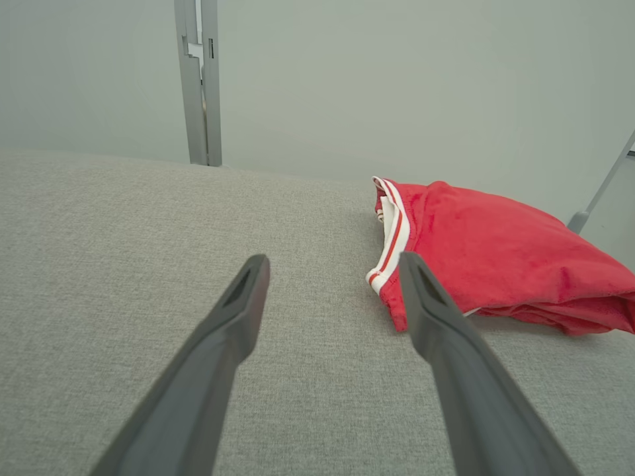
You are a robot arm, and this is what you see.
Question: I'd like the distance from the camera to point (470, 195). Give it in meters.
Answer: Somewhere near 0.32 m.

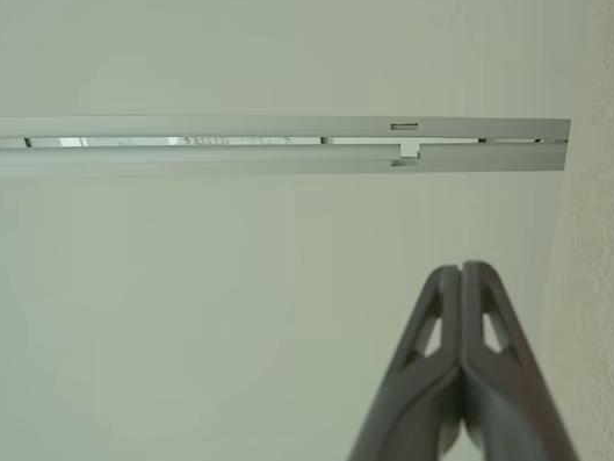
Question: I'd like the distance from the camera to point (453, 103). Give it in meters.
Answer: Somewhere near 0.71 m.

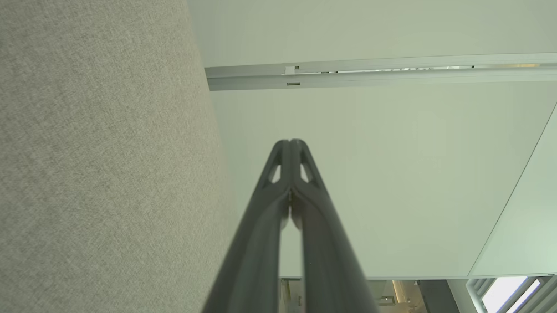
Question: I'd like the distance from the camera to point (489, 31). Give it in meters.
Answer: Somewhere near 0.56 m.

